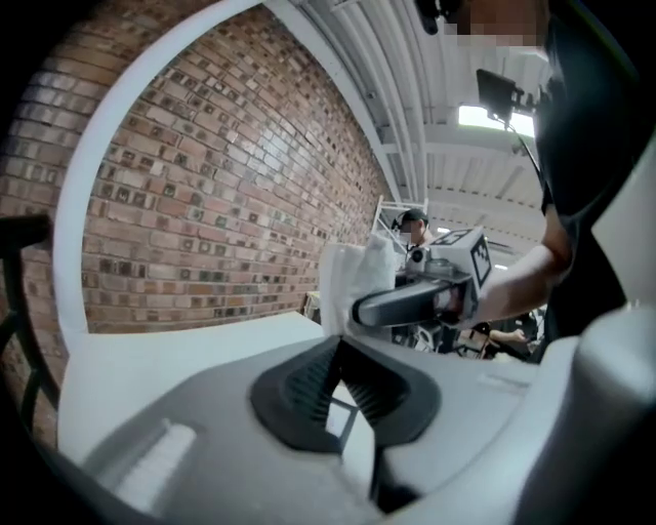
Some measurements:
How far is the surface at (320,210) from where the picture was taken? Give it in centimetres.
I'd estimate 111.9cm.
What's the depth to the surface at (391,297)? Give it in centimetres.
That's 10.2cm.
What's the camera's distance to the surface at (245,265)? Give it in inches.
Roughly 29.0in from the viewpoint.
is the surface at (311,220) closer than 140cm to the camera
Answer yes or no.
yes
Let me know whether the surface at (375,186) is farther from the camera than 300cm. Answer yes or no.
no
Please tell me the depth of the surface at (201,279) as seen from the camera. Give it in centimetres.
It's roughly 56.1cm from the lens.
